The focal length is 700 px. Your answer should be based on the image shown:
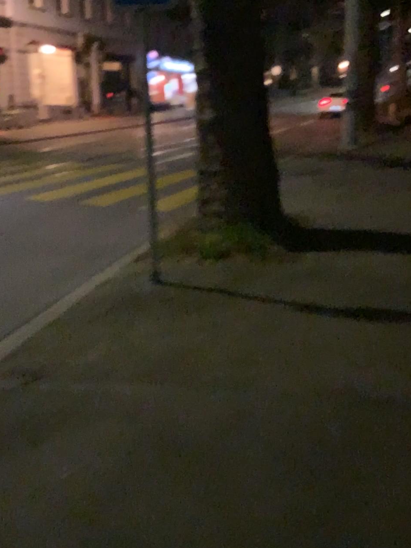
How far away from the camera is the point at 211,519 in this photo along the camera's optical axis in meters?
2.70

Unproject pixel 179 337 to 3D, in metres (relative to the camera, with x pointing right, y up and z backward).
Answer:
(-0.18, -0.43, -4.76)

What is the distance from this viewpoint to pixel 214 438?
3.32 meters

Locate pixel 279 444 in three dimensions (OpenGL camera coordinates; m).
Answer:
(0.34, -0.78, -3.22)

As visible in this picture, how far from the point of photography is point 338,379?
3912mm

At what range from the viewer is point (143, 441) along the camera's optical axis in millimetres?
3338

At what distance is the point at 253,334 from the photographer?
4.75m

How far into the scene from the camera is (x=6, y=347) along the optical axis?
479 centimetres

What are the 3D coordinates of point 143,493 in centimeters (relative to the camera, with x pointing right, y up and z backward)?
(-25, -90, -290)

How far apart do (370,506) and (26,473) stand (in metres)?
1.47

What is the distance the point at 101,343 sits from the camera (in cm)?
473

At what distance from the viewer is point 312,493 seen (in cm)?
282

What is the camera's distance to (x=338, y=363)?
415 centimetres
